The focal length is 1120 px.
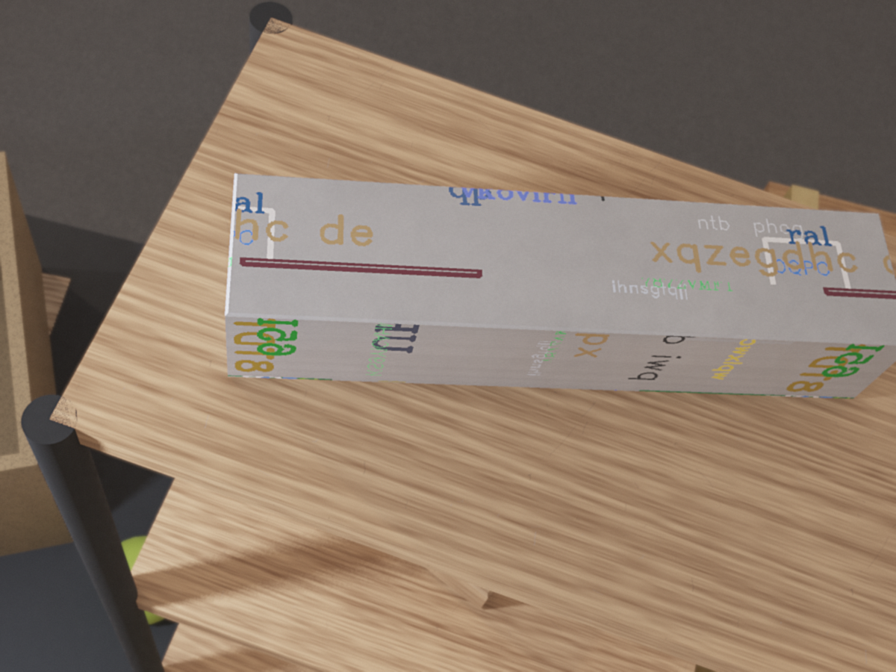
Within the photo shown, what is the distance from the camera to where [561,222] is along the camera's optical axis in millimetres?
333

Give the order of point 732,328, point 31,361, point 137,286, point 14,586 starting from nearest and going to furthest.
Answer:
point 732,328 < point 137,286 < point 31,361 < point 14,586

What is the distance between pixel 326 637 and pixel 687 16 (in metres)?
2.162

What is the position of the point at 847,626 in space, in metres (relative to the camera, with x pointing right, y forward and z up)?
(0.118, 0.329, -0.086)

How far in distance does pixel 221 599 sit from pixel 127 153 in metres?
1.666

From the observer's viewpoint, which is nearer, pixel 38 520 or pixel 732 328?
pixel 732 328

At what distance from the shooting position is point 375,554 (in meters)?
0.516

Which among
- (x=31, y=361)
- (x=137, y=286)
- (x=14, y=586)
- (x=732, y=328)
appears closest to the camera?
(x=732, y=328)

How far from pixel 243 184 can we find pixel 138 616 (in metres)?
0.265

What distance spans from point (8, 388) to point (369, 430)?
2.291 ft

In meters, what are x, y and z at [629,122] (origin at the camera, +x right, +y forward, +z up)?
(0.366, 2.243, 0.429)

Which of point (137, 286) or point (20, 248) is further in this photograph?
point (20, 248)

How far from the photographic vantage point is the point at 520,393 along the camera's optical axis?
0.348 meters

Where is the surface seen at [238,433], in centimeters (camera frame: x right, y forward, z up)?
(-6.2, 32.8, -2.9)

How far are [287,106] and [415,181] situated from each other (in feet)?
0.171

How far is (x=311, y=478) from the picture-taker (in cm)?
32.5

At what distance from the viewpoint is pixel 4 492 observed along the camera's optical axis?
770mm

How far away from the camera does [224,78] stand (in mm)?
2139

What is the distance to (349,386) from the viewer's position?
1.117ft

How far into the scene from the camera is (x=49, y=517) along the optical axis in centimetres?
83.3

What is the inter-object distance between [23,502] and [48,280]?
0.267 metres

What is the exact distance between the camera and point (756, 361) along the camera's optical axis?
1.109 feet
